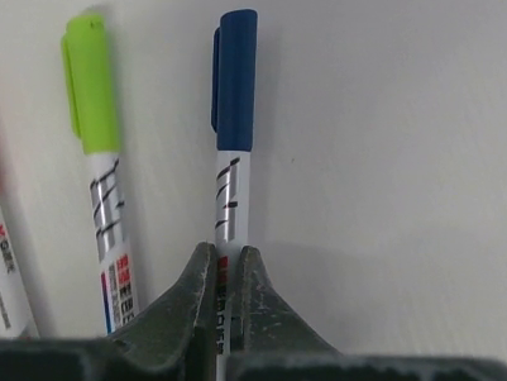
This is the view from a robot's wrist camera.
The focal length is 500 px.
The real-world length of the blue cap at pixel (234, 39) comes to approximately 4.1 centimetres.
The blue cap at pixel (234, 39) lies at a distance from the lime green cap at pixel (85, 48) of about 4.5 centimetres.
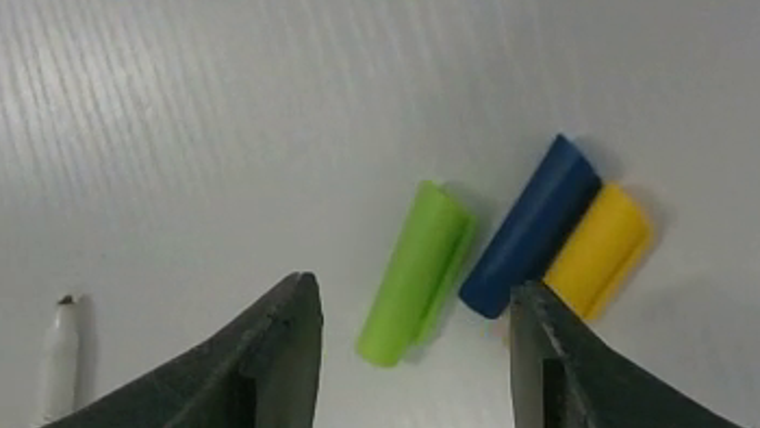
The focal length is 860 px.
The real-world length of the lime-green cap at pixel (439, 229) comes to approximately 4.1 centimetres.
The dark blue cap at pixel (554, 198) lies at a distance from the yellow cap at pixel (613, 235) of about 1.4 centimetres.
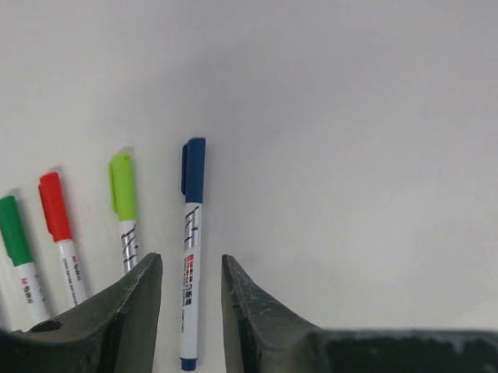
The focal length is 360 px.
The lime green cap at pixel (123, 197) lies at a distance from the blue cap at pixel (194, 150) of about 5.2 centimetres.
